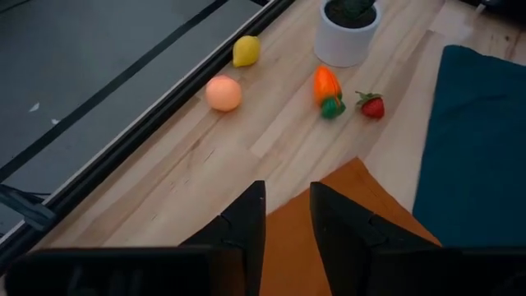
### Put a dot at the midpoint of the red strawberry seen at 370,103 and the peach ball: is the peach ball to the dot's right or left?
left

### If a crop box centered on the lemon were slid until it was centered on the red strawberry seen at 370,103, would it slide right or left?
right

